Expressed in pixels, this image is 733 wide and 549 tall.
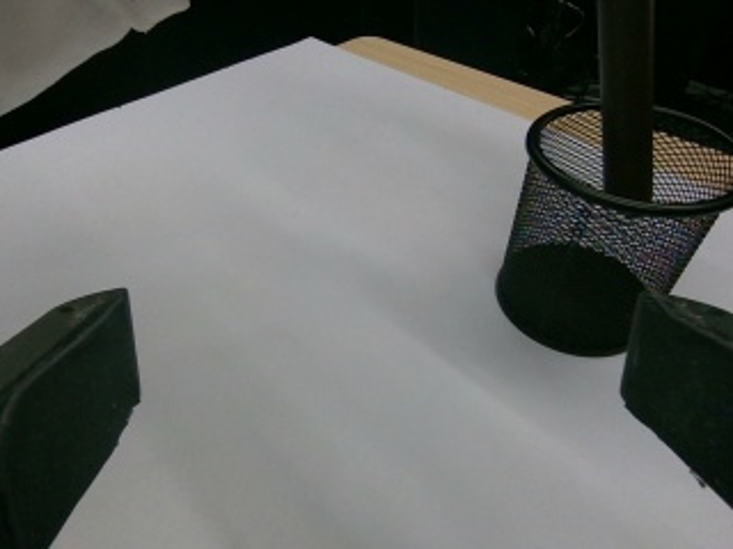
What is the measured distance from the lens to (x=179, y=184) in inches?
14.65

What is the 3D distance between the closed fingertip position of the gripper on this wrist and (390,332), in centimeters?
16.2

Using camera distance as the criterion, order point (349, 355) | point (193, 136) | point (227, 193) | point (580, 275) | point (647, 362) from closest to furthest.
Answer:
point (647, 362) < point (580, 275) < point (349, 355) < point (227, 193) < point (193, 136)

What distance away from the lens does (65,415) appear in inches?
2.44

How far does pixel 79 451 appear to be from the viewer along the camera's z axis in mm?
65

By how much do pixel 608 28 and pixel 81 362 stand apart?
0.744 feet

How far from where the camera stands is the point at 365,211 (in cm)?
34.8

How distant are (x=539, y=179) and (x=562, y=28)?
167.1 cm

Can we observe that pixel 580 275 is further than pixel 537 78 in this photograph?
No

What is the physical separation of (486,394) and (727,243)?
201 millimetres

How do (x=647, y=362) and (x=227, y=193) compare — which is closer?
(x=647, y=362)

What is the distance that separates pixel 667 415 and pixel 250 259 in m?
0.26

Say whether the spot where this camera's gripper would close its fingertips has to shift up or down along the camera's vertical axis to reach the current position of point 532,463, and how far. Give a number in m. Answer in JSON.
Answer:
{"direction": "down", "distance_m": 0.076}

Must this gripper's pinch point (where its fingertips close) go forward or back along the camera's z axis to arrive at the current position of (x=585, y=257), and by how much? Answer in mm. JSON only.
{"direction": "forward", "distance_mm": 110}

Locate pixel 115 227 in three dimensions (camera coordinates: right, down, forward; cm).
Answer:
(-17.5, -3.3, 33.5)

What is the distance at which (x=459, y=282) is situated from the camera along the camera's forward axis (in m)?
0.30

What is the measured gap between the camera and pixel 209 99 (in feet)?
1.55

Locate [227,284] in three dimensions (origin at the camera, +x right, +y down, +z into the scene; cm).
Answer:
(-8.4, 0.6, 29.7)

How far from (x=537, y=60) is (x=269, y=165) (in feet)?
5.04

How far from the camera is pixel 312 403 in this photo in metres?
0.24

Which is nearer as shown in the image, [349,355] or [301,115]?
[349,355]

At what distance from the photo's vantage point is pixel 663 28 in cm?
137.0

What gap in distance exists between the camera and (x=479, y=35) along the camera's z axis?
1444 millimetres

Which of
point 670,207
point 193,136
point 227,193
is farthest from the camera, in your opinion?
point 193,136

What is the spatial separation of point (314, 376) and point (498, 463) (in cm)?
9.4

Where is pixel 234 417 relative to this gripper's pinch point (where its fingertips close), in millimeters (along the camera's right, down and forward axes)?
(-64, 62, 121)

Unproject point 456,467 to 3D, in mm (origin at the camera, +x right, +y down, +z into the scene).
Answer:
(39, 84, 219)
